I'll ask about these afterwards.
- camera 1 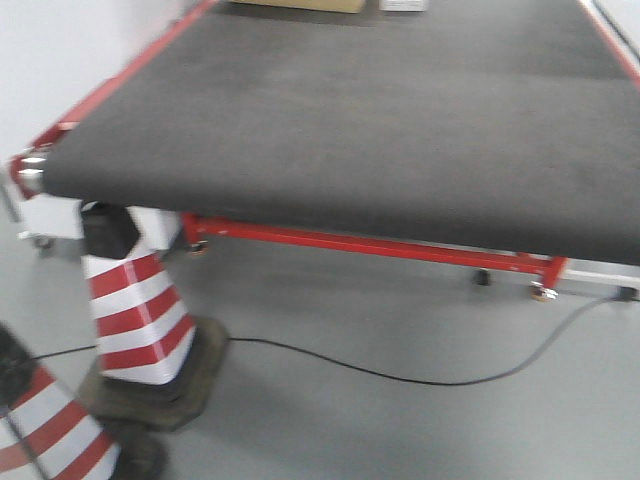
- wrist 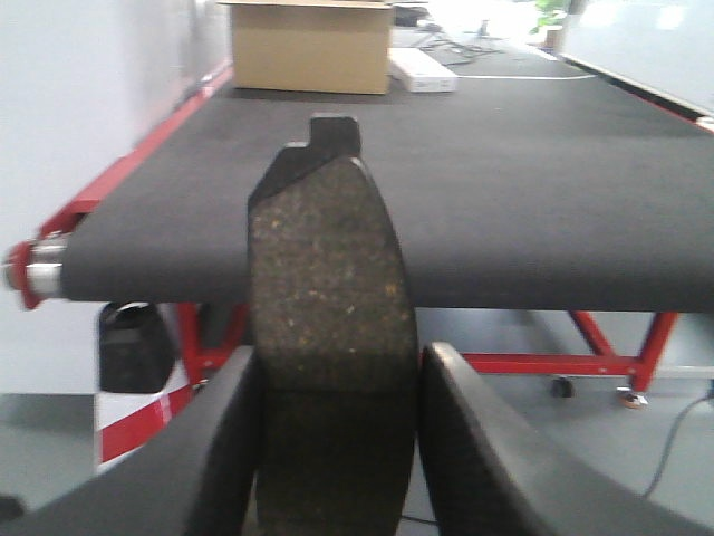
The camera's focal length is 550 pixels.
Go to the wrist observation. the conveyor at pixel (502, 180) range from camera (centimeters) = 98.1
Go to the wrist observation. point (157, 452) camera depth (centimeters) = 7.7
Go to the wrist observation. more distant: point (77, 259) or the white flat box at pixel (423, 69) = white flat box at pixel (423, 69)
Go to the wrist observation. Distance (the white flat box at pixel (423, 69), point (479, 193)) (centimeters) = 90.3
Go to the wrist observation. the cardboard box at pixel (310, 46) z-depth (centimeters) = 153.7
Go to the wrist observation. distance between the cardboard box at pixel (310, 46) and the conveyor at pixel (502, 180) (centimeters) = 80.0
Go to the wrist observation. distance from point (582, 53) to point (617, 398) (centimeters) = 133.1
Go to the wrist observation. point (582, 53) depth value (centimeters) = 209.3
